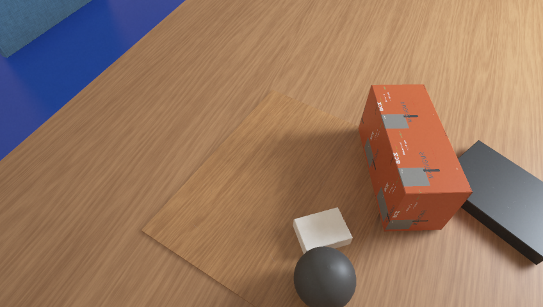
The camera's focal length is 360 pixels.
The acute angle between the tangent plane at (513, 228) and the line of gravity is 90 degrees.
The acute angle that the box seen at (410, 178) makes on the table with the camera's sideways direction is 88 degrees.
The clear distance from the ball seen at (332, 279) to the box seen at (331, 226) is 0.9 cm.
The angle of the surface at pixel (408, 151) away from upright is 90 degrees.
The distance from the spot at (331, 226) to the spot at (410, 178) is 11.0 cm.
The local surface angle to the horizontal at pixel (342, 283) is 36 degrees.
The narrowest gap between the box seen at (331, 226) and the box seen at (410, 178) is 4.9 cm.
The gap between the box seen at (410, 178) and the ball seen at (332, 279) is 7.9 cm.
